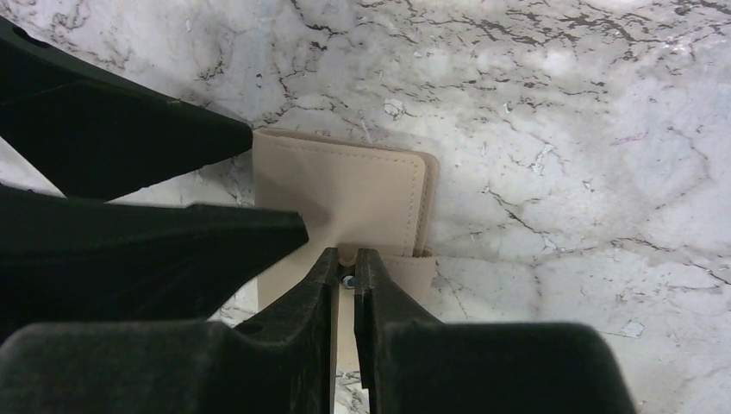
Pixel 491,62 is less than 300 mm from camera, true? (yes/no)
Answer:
yes
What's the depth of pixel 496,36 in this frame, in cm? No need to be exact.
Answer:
13 cm
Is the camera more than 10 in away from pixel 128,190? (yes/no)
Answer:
no
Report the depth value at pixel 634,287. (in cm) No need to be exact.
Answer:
14 cm
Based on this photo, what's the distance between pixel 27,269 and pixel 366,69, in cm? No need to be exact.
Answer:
12 cm
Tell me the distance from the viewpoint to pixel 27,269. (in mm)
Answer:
84 mm
